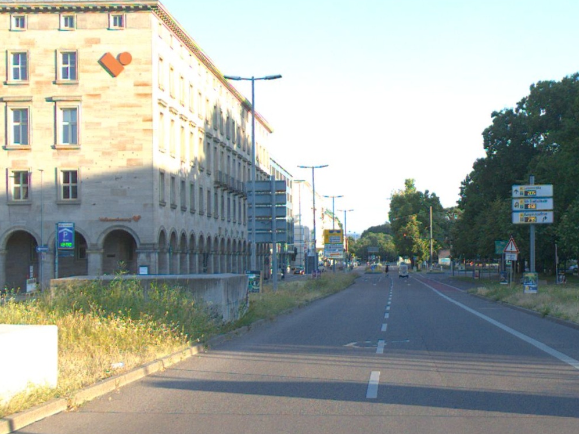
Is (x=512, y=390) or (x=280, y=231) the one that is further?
(x=280, y=231)

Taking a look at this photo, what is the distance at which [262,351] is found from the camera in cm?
1780

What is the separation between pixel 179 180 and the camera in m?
77.5

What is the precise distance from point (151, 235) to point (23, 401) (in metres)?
60.8

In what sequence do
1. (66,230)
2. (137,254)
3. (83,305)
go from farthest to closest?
(137,254) → (66,230) → (83,305)

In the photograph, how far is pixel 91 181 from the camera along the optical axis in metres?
70.0

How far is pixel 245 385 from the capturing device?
12455mm

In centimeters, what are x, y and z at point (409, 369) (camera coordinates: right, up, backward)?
(186, -228, -1450)

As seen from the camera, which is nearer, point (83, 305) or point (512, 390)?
point (512, 390)

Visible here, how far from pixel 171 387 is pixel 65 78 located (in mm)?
67436

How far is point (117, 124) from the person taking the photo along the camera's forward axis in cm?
6997

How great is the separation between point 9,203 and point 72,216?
4.64m

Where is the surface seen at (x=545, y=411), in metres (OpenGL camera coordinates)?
(2.79, -2.02, -9.95)

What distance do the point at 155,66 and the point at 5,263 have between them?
17499 millimetres

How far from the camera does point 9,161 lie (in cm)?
7071

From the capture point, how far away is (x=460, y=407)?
33.7 feet

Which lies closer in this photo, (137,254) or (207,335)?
(207,335)

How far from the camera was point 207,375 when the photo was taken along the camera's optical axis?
45.4ft

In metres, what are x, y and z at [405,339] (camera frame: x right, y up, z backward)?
(2.62, -2.64, -21.10)

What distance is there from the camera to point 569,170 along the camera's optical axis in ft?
201

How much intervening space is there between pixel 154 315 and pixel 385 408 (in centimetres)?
866

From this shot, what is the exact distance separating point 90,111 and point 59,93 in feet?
8.52

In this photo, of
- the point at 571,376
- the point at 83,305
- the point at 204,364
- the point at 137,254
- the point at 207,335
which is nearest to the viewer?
the point at 571,376
